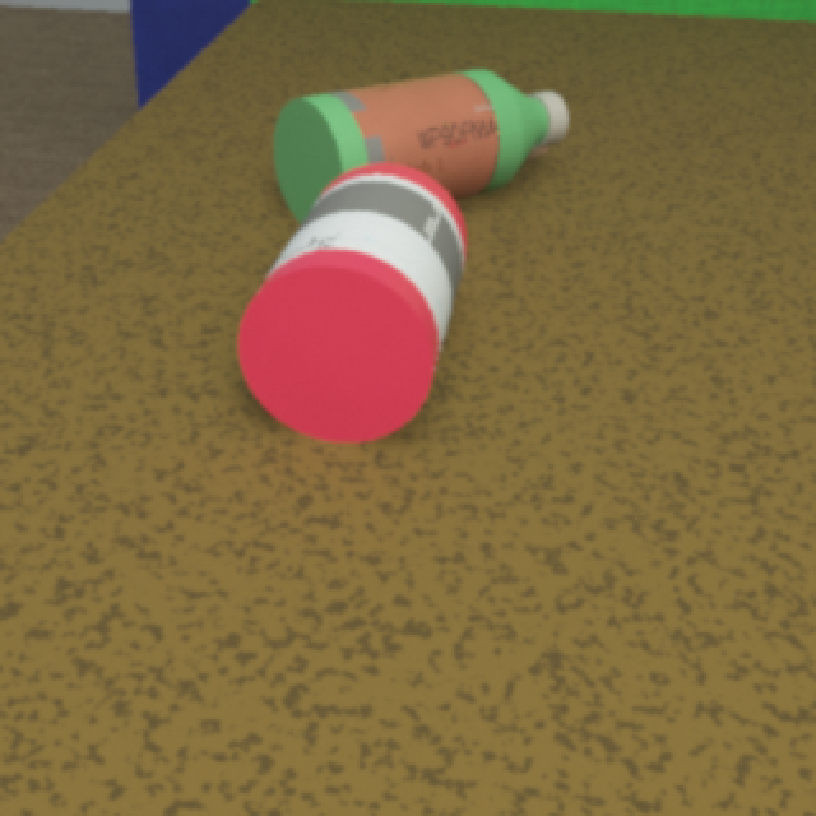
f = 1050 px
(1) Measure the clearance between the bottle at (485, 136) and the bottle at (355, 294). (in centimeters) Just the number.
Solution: 2.6
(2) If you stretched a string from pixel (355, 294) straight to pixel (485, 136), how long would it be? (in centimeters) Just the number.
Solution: 23.4
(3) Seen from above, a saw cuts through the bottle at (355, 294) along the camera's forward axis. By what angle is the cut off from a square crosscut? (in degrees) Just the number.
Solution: 81
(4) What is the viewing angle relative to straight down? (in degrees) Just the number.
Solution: 58
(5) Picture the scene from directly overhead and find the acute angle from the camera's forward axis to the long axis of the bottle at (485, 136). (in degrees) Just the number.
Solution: 51
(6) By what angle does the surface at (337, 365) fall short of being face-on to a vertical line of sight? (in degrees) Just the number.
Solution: 90
